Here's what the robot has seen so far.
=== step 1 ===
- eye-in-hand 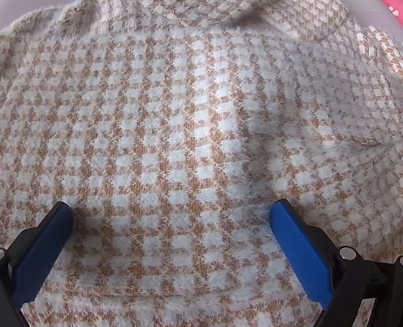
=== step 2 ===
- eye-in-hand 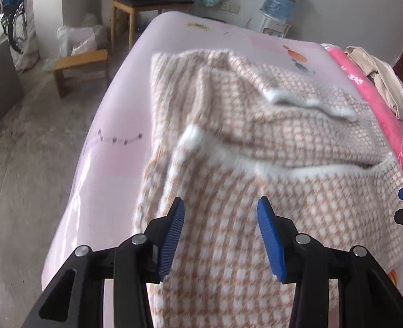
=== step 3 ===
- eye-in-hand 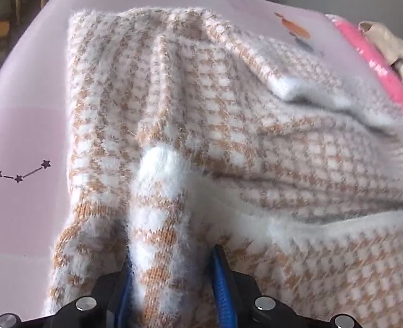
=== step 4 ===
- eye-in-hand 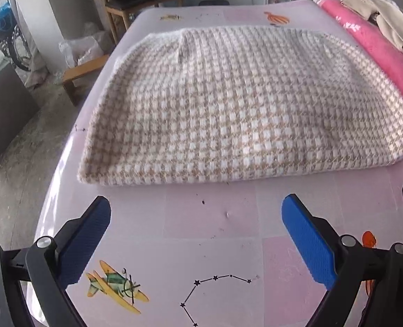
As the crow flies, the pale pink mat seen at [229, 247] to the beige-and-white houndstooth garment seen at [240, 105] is 16 cm.
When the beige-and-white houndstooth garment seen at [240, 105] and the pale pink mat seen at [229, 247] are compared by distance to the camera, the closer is the pale pink mat.
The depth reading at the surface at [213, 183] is 24 cm.
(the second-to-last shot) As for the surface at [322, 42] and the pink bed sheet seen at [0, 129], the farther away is the surface at [322, 42].
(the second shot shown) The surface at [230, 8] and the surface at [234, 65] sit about 166 cm from each other.
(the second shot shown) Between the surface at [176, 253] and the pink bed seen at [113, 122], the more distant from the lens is the pink bed seen at [113, 122].
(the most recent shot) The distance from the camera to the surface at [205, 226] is 22 cm.
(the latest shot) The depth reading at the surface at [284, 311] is 16 cm.
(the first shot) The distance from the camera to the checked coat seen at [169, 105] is 13 cm.
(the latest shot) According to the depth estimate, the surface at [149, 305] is 18 cm from the camera.
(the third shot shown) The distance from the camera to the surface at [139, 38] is 17 cm.
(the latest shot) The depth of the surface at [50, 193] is 25 cm.
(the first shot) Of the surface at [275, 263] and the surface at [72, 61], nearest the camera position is the surface at [275, 263].
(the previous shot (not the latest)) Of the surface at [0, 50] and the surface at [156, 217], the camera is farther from the surface at [0, 50].
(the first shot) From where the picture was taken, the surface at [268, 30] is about 18 cm away.
